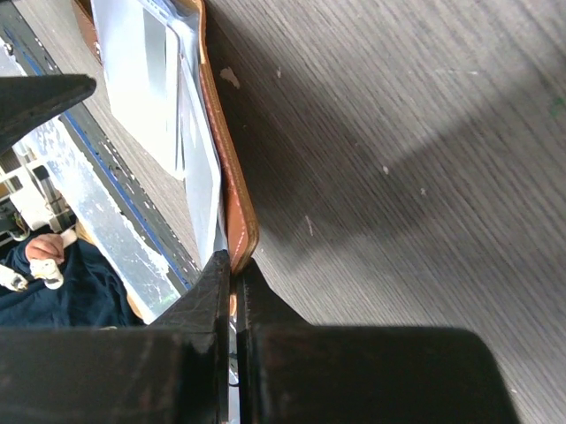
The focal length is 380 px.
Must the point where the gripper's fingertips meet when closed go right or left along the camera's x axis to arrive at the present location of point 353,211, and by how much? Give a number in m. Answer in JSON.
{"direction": "right", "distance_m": 0.042}

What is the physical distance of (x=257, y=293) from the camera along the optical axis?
101mm

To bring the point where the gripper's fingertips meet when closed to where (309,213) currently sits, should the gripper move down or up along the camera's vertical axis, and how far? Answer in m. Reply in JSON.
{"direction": "up", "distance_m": 0.019}

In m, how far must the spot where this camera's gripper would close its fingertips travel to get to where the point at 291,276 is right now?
0.050

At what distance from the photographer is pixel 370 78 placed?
98 mm

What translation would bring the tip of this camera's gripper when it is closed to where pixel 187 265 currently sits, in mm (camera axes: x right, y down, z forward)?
(-65, 27, 179)

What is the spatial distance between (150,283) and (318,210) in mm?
418

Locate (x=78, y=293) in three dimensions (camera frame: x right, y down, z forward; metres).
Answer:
(-0.570, 0.228, 1.005)

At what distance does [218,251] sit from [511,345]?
0.309ft

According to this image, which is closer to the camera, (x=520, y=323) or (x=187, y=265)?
(x=520, y=323)

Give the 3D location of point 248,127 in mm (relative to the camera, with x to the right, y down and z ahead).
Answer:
(-13, -33, 148)

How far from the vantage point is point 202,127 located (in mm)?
125

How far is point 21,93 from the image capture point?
190mm

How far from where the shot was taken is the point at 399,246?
0.124m

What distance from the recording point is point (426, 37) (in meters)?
0.083

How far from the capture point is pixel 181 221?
27.4 cm

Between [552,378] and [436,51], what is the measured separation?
0.091 m

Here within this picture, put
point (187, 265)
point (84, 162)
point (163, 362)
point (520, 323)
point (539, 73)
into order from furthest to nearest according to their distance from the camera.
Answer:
1. point (84, 162)
2. point (187, 265)
3. point (520, 323)
4. point (539, 73)
5. point (163, 362)

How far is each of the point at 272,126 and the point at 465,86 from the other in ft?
0.224

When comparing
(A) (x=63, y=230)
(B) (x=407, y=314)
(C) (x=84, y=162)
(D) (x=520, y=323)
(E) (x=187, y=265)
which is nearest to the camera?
(D) (x=520, y=323)

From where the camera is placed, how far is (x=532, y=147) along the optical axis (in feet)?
0.265

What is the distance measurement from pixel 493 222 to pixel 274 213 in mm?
92

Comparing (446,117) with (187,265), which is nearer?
(446,117)

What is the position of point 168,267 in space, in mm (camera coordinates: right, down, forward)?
(-113, 55, 368)

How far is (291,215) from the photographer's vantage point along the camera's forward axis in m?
0.160

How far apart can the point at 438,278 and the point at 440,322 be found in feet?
0.064

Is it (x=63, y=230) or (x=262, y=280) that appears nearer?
(x=262, y=280)
